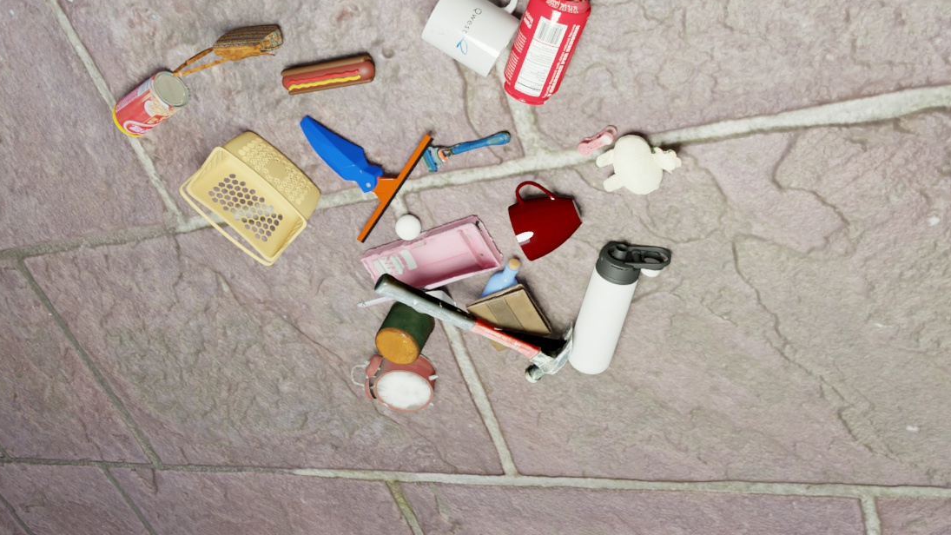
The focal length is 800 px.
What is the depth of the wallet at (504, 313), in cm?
125.1
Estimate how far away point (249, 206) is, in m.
1.201
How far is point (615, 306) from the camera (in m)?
1.160
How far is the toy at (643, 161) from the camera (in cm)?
105.3
